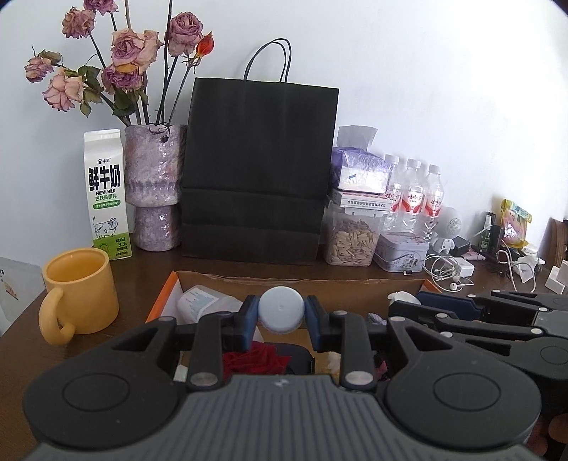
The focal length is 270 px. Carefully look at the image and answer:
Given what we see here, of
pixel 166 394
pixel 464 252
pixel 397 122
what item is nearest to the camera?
pixel 166 394

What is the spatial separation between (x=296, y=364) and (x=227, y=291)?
0.12 metres

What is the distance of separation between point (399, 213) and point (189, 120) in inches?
18.29

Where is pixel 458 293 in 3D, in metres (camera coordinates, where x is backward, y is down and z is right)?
(-0.426, 0.111, 0.344)

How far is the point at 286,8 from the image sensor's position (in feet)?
1.34

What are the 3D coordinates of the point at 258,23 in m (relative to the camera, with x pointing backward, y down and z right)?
(-0.419, -0.445, -0.048)

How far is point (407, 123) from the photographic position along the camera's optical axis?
20.45 inches

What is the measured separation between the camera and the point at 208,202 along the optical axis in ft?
1.47

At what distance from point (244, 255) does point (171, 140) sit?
0.805ft

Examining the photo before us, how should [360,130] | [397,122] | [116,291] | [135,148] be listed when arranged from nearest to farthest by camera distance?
[116,291] < [135,148] < [360,130] < [397,122]

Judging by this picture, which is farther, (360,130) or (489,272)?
(489,272)

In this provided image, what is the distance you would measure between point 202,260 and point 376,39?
60.4 cm

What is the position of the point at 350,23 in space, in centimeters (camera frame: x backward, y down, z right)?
(-42.7, -46.8, 15.1)

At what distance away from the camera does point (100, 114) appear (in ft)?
1.47

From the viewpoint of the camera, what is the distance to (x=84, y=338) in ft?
0.76

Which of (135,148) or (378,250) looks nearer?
(135,148)

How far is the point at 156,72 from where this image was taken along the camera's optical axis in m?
0.42

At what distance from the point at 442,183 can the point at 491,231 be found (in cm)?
23.4

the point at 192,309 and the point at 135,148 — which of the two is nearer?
the point at 192,309

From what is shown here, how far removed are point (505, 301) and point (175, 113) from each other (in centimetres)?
56.8

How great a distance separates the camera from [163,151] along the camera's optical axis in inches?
15.83

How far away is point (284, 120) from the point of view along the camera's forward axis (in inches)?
16.15

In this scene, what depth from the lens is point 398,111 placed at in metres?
0.51
